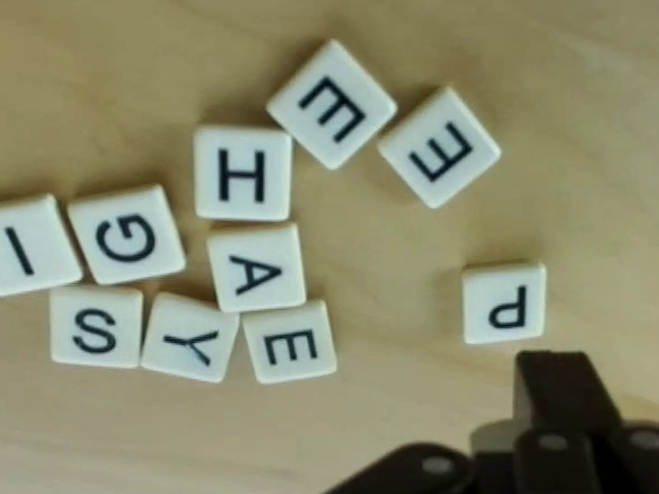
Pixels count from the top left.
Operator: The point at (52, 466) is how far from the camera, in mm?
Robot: From the viewpoint of this photo, the point at (52, 466) is 206 mm away.
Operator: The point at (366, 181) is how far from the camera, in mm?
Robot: From the viewpoint of this photo, the point at (366, 181) is 176 mm away.
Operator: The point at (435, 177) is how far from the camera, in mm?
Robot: From the viewpoint of this photo, the point at (435, 177) is 174 mm away.
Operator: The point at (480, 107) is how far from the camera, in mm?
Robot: From the viewpoint of this photo, the point at (480, 107) is 170 mm away.
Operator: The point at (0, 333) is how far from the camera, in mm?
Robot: From the viewpoint of this photo, the point at (0, 333) is 188 mm away.
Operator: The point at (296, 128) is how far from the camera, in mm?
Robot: From the viewpoint of this photo, the point at (296, 128) is 166 mm away.
